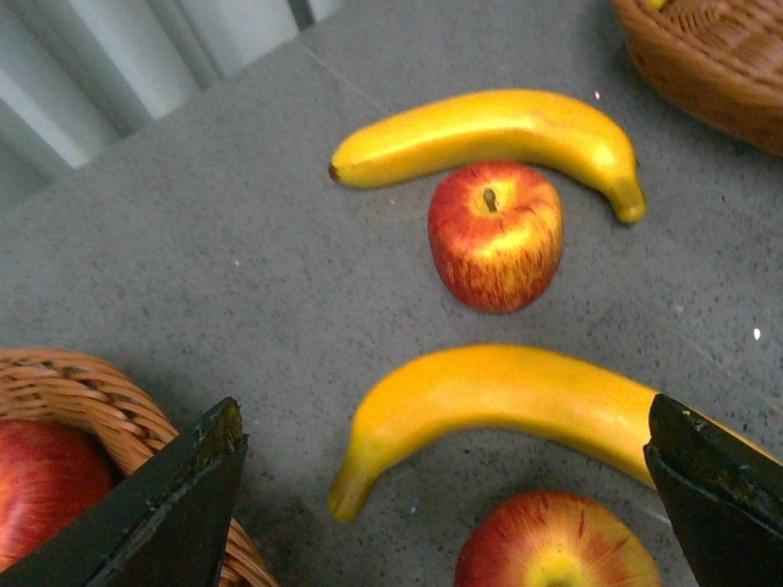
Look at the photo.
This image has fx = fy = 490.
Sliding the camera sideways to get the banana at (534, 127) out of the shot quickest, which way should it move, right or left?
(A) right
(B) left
B

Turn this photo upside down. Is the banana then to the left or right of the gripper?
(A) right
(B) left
B

